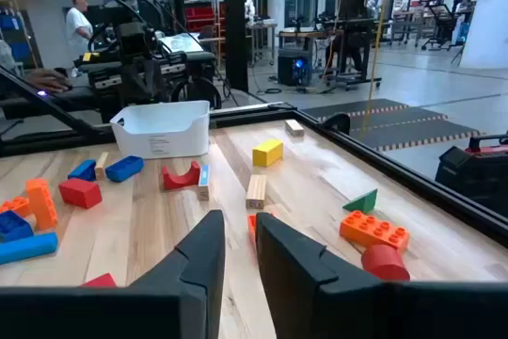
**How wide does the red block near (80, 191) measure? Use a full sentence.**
The real width of the red block near (80, 191) is roughly 4.0 centimetres.

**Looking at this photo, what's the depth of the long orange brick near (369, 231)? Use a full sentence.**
From the viewpoint of this photo, the long orange brick near (369, 231) is 33.4 centimetres away.

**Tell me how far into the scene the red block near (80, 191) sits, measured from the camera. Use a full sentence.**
The distance from the camera to the red block near (80, 191) is 45.0 centimetres.

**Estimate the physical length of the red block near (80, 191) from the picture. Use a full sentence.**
In real life, the red block near (80, 191) is about 6.6 centimetres long.

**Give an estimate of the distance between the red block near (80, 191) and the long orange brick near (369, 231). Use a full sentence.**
The distance from the red block near (80, 191) to the long orange brick near (369, 231) is 38.8 centimetres.

